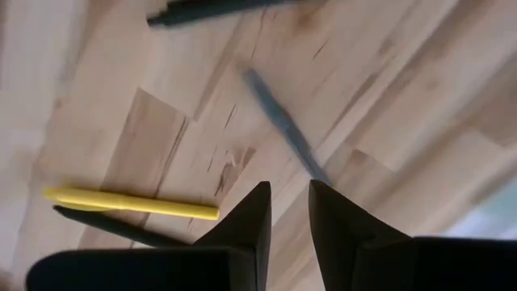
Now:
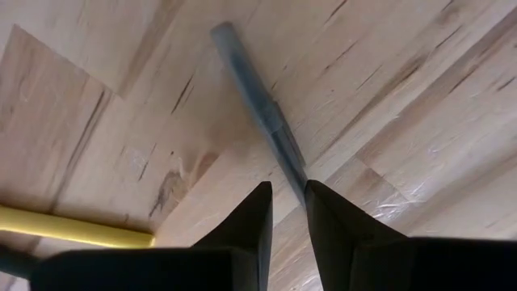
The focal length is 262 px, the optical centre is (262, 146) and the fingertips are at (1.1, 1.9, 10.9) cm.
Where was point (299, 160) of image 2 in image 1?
[307, 147]
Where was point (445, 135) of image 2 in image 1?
[403, 120]
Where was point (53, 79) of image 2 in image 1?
[157, 115]
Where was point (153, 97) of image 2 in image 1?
[213, 118]
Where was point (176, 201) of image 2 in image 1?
[231, 184]
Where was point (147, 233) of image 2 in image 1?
[214, 207]
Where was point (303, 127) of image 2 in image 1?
[307, 126]
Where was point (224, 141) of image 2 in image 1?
[259, 141]
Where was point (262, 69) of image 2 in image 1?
[277, 94]
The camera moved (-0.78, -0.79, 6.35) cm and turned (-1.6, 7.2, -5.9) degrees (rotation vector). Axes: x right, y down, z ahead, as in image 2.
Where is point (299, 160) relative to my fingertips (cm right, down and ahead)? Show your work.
Same point in image 1: (307, 147)
Lens distortion: small
Without the rotation = (307, 147) rotated by (1.6, -7.2, 5.9) degrees = (274, 143)
Parallax in x = 274 − 299 = -25 px
Pixels from centre = 274 − 262 = 12 px
Depth = (focal length × move right − pixels from centre × move ahead) ÷ parallax = (262 × (-0.78) − 12 × 6.35) ÷ (-25) = (-204.36 − 76.2) ÷ (-25) = -280.56 ÷ (-25) = 11.2 cm
Right of the camera = (x − centre x) × depth ÷ focal length = (299 − 262) × 11.2 ÷ 262 = 1.6 cm
Down from the camera = (y − centre y) × depth ÷ focal length = (160 − 146) × 11.2 ÷ 262 = 0.6 cm
From the fingertips = (right, down, depth) − fingertips = (1.6, 0.6, 11.2) − (1.1, 1.9, 10.9) = (0.5, -1.3, 0.3) cm
Is that point where the fingertips would close? maybe
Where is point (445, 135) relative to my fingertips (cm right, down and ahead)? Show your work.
Same point in image 1: (403, 120)
Lens distortion: small
Without the rotation = (403, 120) rotated by (1.6, -7.2, 5.9) degrees = (365, 127)
Parallax in x = 365 − 445 = -80 px
Pixels from centre = 365 − 262 = 103 px
Depth = (focal length × move right − pixels from centre × move ahead) ÷ parallax = (262 × (-0.78) − 103 × 6.35) ÷ (-80) = (-204.36 − 654.05) ÷ (-80) = -858.41 ÷ (-80) = 10.7 cm
Right of the camera = (x − centre x) × depth ÷ focal length = (445 − 262) × 10.7 ÷ 262 = 7.5 cm
Down from the camera = (y − centre y) × depth ÷ focal length = (135 − 146) × 10.7 ÷ 262 = -0.4 cm
From the fingertips = (right, down, depth) − fingertips = (7.5, -0.4, 10.7) − (1.1, 1.9, 10.9) = (6.4, -2.3, -0.2) cm
Is that point where the fingertips would close? no
